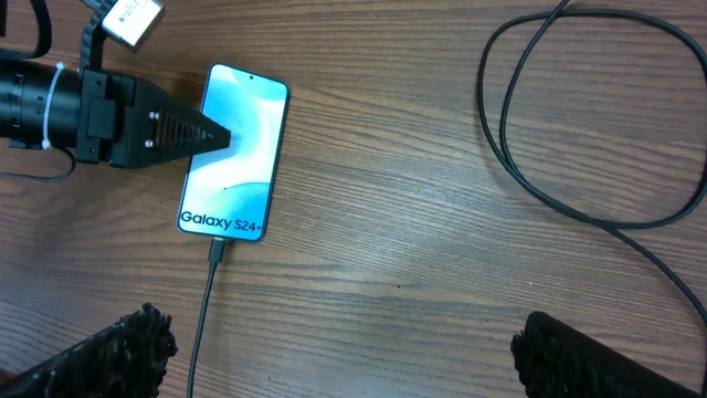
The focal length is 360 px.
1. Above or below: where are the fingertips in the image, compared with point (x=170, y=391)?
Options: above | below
above
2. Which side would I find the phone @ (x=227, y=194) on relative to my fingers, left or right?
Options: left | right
left
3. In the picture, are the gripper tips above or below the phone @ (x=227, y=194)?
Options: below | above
below
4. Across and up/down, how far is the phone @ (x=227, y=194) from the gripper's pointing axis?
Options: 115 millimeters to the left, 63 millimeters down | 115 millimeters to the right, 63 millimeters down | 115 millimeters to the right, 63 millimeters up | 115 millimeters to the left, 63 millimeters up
115 millimeters to the left, 63 millimeters down
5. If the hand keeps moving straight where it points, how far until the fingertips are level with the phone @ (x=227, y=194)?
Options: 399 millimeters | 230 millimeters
230 millimeters
